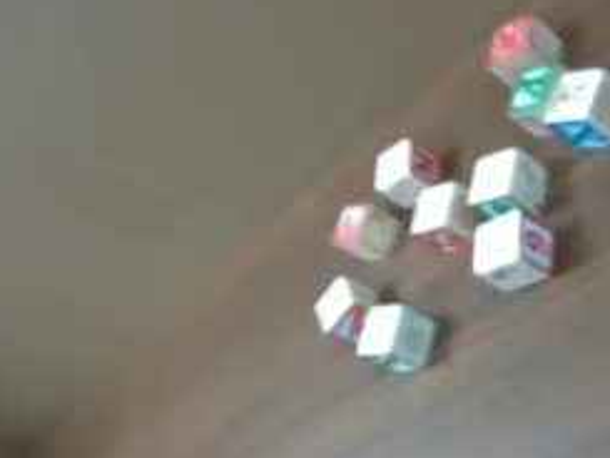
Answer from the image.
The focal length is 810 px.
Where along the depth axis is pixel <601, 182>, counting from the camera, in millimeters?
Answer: around 416 mm
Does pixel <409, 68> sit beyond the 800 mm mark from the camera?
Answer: no
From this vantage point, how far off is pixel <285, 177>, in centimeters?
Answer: around 70.5 cm
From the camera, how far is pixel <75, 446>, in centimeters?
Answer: around 91.4 cm
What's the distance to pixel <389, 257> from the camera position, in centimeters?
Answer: around 55.2 cm
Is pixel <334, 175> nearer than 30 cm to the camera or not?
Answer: no
